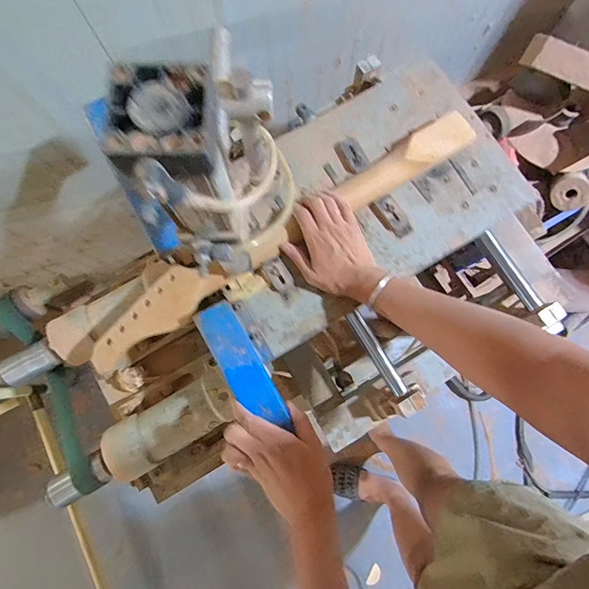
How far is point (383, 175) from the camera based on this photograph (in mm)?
566

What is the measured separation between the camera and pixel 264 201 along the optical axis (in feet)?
1.85

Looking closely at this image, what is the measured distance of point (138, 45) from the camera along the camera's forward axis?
578mm

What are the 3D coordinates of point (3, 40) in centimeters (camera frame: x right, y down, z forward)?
(-41.8, -36.6, 51.8)

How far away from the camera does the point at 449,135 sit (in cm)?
55.5

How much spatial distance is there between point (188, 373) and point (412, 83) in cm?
62.5

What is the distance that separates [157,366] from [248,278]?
0.24 metres

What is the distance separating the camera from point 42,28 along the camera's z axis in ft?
1.71

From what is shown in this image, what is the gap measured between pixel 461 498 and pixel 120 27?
93.7 cm

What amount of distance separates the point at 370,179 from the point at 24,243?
90.5 centimetres

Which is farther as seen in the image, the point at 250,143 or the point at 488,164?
the point at 488,164

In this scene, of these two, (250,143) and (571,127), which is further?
(571,127)

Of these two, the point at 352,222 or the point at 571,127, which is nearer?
the point at 352,222

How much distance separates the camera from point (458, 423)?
1278 mm

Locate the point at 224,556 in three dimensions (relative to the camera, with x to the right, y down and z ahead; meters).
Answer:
(-0.235, 0.879, 1.208)

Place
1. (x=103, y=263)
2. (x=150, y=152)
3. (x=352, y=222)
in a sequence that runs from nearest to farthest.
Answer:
(x=150, y=152) → (x=352, y=222) → (x=103, y=263)

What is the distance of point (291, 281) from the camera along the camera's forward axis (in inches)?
21.28

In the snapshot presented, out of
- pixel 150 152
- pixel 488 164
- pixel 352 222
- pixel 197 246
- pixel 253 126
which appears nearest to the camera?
pixel 150 152

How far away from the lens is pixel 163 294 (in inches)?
20.12

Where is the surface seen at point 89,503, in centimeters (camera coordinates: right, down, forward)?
(-66.3, 67.5, 116.4)

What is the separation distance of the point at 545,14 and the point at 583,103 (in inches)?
17.53

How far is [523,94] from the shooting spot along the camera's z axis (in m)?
0.93

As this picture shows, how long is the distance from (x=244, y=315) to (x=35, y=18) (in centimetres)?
51.1
